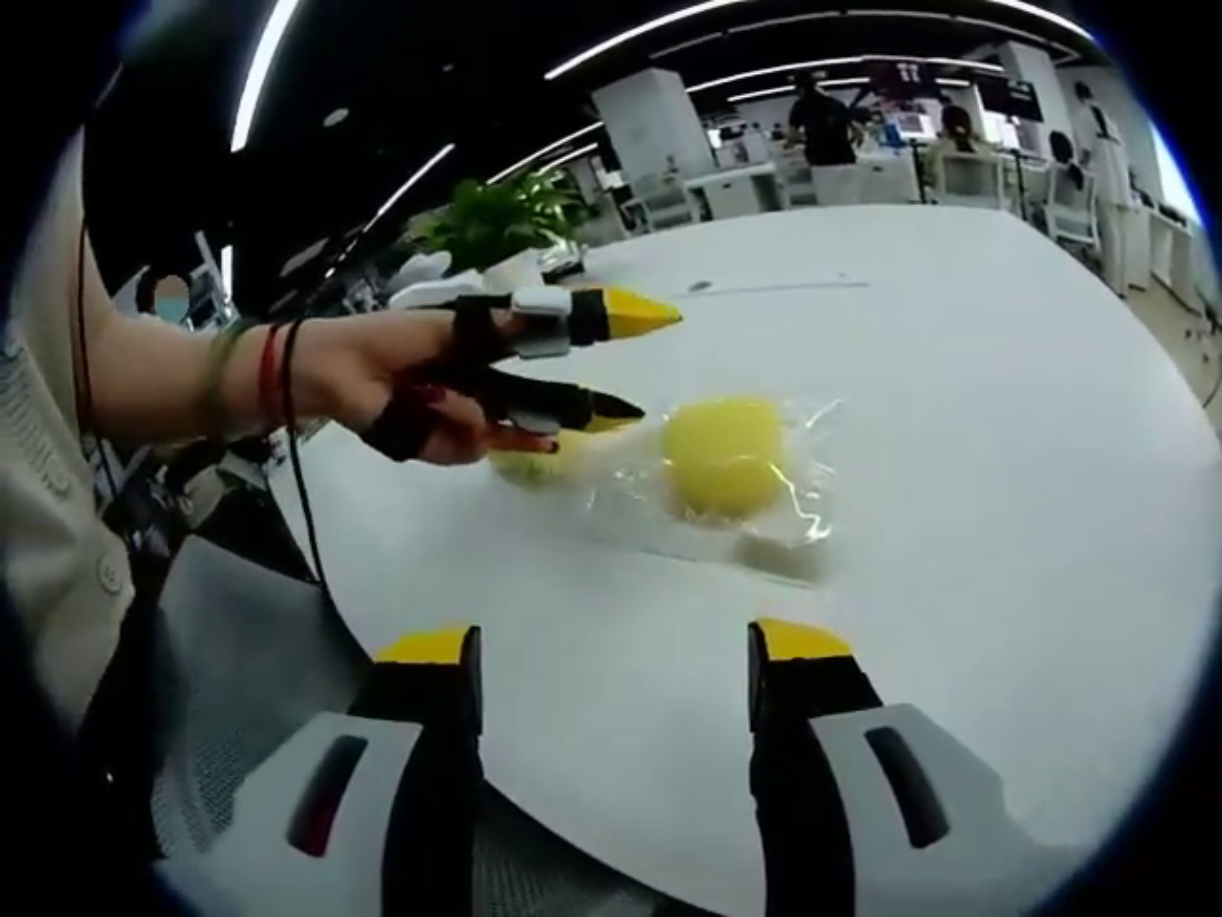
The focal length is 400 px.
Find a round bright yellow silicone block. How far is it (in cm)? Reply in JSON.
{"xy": [722, 447], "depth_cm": 22.0}
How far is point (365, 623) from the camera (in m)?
0.269
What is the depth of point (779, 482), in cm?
21.3
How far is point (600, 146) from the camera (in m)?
4.489
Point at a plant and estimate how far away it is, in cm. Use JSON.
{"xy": [499, 220], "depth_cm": 69.4}
